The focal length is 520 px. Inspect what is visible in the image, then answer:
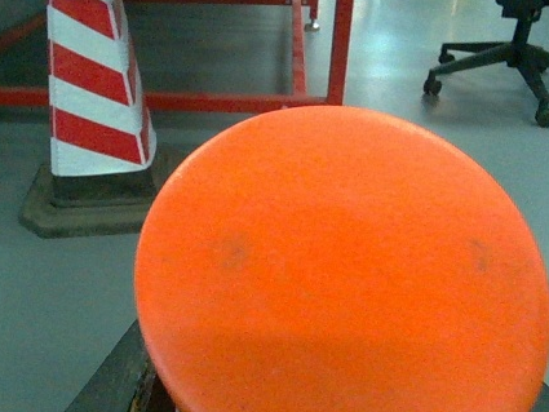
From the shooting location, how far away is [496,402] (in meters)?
0.062

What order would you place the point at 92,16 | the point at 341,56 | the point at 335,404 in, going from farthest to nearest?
the point at 341,56 > the point at 92,16 > the point at 335,404

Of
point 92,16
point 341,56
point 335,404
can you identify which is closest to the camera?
point 335,404

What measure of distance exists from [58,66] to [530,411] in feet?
3.487

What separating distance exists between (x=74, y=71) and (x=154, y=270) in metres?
1.038

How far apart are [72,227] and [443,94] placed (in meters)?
1.356

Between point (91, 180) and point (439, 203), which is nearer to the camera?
point (439, 203)

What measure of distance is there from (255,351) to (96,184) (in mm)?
1096

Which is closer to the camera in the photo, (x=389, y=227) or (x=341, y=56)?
(x=389, y=227)

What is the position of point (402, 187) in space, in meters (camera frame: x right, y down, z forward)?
(0.015, -0.002, 0.063)

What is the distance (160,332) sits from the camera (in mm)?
63

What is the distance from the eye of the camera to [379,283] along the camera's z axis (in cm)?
6.2

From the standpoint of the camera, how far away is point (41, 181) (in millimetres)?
1175

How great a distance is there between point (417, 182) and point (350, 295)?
1.6cm

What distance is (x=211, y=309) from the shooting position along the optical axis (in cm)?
6.2

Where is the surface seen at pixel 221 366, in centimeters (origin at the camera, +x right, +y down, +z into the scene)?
(-0.6, 1.9, 6.1)

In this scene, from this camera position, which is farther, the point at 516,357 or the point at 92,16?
the point at 92,16

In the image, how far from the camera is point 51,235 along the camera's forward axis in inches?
41.39

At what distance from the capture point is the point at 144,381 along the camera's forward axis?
0.071m

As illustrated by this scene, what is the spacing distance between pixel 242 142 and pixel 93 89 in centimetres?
103.6

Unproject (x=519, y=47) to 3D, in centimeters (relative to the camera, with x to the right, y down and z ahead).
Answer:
(83.5, -54.5, 179.0)

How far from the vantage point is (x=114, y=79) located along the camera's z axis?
39.84 inches

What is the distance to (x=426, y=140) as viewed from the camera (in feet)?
0.221
